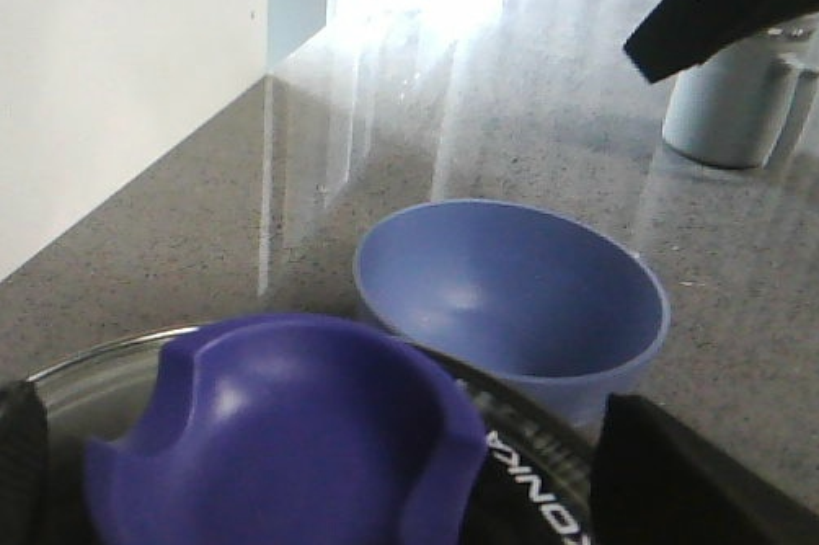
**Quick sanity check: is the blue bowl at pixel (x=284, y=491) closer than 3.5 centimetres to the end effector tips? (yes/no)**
yes

